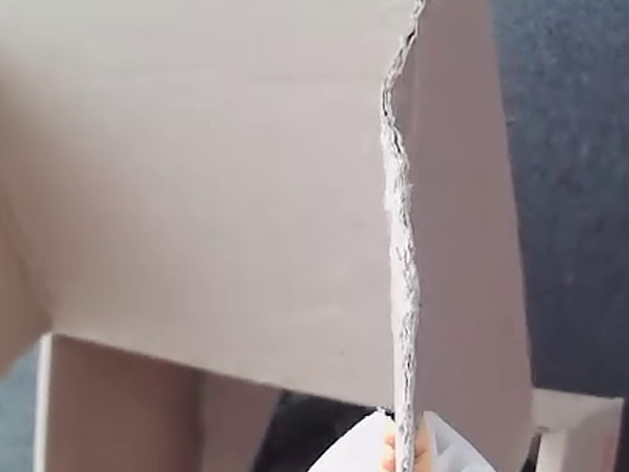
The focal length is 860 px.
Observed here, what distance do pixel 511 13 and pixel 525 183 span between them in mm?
65

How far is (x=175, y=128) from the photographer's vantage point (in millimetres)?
210

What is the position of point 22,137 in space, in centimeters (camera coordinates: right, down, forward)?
(-8.6, -3.0, 23.5)

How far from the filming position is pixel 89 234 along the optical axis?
243 millimetres

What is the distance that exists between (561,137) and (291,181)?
123 millimetres

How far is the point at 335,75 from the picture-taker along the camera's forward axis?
0.600 ft

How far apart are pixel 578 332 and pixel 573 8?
115 mm

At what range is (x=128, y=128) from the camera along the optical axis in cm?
21.7

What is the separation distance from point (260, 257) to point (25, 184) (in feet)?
0.272

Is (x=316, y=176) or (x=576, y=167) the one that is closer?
(x=316, y=176)

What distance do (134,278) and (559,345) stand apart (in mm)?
140

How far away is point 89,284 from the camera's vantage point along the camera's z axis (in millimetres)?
254

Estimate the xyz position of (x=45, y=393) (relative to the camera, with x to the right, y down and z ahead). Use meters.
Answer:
(-0.090, 0.050, 0.268)

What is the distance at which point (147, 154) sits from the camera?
0.218 m

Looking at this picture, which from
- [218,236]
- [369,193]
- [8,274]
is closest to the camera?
[369,193]

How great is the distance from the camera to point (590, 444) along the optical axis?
0.216 metres

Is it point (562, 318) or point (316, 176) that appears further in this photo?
point (562, 318)

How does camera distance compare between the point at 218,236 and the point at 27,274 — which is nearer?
the point at 218,236

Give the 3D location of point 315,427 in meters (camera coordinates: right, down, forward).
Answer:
(0.000, 0.065, 0.286)

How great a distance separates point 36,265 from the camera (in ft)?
0.857

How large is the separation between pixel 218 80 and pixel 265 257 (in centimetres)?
4.7

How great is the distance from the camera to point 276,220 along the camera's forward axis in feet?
0.684

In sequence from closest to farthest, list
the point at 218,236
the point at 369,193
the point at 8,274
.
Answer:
1. the point at 369,193
2. the point at 218,236
3. the point at 8,274
